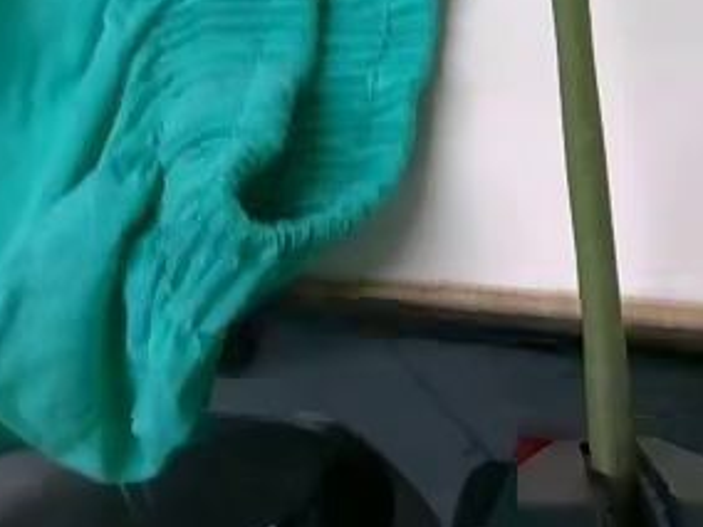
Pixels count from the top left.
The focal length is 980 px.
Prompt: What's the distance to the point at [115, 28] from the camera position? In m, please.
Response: 0.168 m

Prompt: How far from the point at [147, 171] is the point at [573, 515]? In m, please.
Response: 0.106 m

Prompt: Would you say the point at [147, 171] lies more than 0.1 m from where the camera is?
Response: yes

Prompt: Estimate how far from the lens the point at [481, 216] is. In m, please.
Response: 0.151 m

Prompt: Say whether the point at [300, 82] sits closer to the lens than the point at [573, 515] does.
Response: no

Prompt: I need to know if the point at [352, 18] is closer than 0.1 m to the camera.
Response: no

